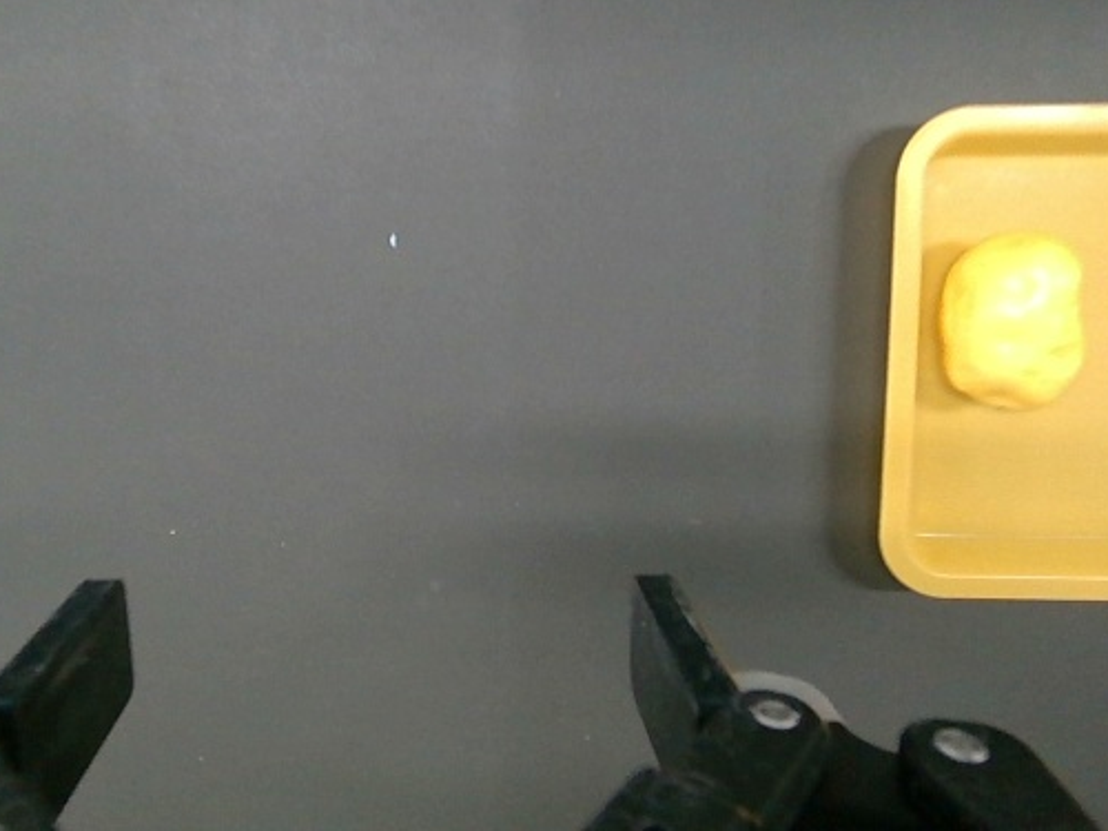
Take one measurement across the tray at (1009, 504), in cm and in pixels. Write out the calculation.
Physical size ≈ 26.6 cm
Edge pixels: (1009, 107), (1009, 597)
Size in pixels = 597 - 107 = 490 px
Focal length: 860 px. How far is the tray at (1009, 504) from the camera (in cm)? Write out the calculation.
Distance from the camera = focal length · physical size / size in pixels = 860 · 26.6 / 490 = 46.7 cm
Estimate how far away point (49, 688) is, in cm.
11.9
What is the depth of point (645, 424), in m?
0.496
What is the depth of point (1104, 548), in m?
0.486
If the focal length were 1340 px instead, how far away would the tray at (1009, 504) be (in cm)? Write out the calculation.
Distance from the camera = focal length · physical size / size in pixels = 1340 · 26.6 / 490 = 72.7 cm
